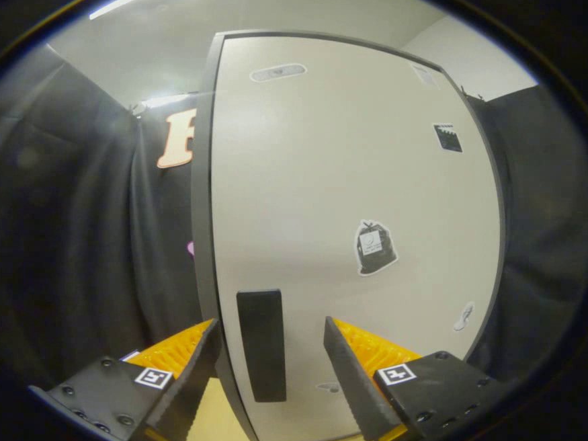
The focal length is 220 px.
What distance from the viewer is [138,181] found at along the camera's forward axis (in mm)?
670

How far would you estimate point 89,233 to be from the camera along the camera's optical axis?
476 mm

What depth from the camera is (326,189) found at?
16.6 cm

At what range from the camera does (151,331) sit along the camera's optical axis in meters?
0.610

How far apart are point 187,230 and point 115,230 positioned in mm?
282

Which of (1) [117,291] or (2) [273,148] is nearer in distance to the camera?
(2) [273,148]

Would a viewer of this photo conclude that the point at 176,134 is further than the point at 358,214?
Yes

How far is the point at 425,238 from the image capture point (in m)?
0.169

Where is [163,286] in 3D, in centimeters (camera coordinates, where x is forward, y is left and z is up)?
(63.5, 45.0, -26.0)

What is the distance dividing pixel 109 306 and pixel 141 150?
69.0 cm

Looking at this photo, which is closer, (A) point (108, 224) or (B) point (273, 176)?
(B) point (273, 176)

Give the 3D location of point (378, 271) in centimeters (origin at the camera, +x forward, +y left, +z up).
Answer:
(16.5, -6.9, -4.6)

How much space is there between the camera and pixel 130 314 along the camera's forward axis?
1.843 ft

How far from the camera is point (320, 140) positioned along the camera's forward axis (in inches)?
6.66

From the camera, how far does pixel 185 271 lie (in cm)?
64.7

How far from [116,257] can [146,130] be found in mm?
598

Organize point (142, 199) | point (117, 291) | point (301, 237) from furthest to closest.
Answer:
point (142, 199) → point (117, 291) → point (301, 237)

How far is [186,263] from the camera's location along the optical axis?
65.1cm

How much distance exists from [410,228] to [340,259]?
6.9cm

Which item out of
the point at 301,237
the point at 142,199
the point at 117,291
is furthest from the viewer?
the point at 142,199

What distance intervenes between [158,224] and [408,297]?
75.5cm

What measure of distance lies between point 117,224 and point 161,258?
0.745 feet

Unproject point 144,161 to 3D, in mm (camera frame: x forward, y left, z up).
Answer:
(681, 567, 276)
